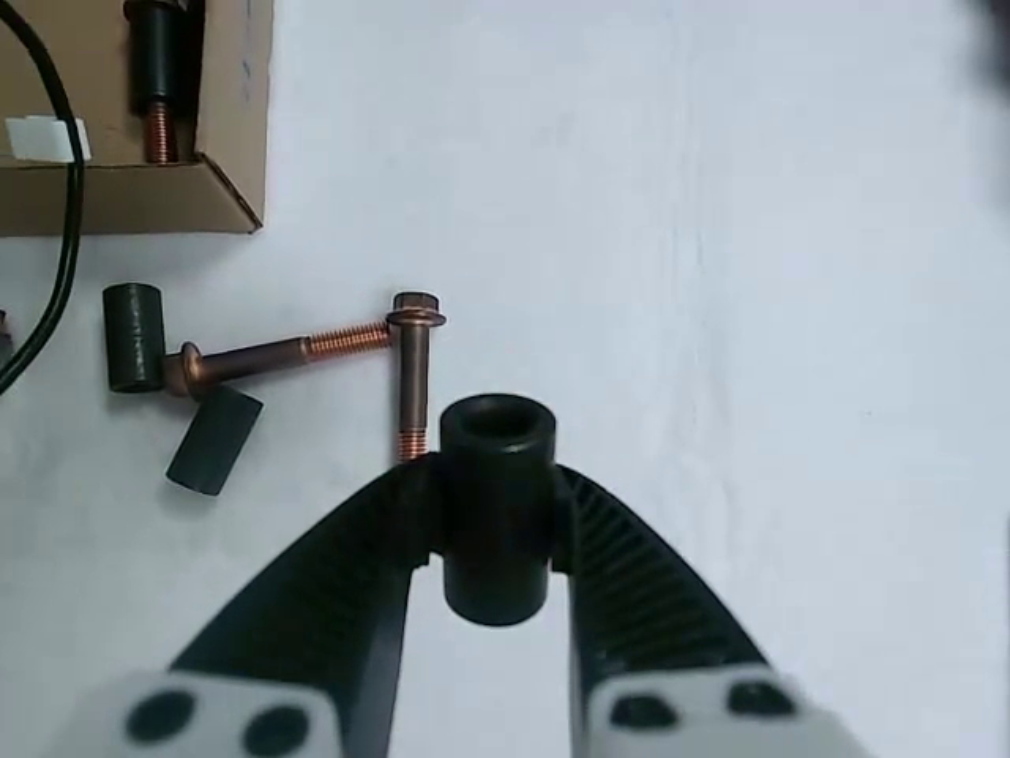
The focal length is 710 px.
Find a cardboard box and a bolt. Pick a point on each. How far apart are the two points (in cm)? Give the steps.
Cardboard box: at (212, 193), depth ≈ 22.0 cm
Bolt: at (191, 371), depth ≈ 22.8 cm
Difference in the image plane ≈ 5.6 cm
Depth difference = 22.8 − 22.0 = 0.8 cm
Total distance = √(difference in the image plane² + depth difference²) = √(5.6² + 0.8²) = 5.7 cm
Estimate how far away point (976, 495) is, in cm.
23.7
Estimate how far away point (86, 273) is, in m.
0.248
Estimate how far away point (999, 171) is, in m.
0.255
